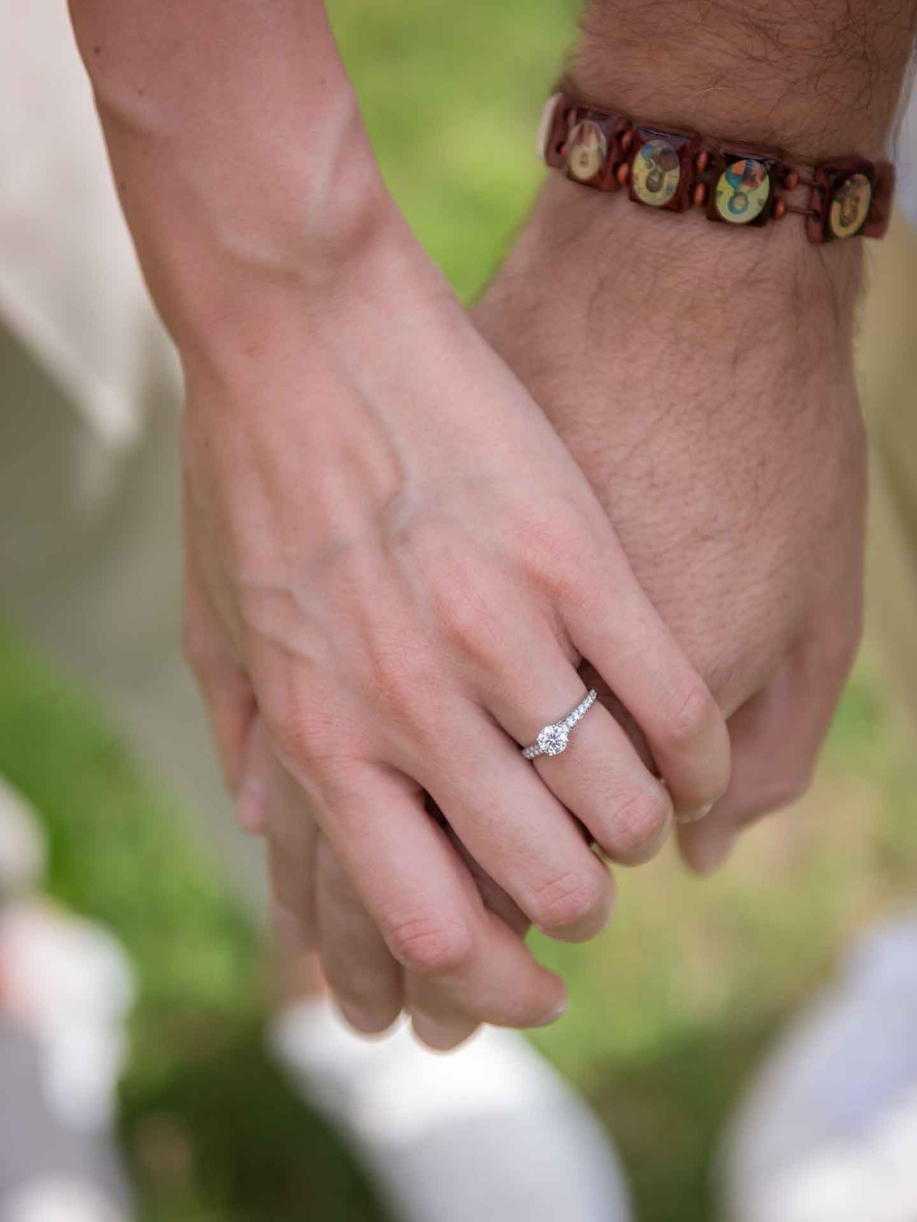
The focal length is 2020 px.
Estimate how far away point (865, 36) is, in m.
0.38
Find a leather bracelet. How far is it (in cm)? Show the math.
Pixel: (714, 174)
Edges: (538, 137), (890, 210)
Span in pixels = √((890 - 538)² + (210 - 137)²) = 359 px
Real span ≈ 6.8 cm
Distance = focal length · real span / span in pixels = 2020 · 6.8 / 359 = 38.3 cm
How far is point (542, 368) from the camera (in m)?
0.40
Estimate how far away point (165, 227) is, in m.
0.39
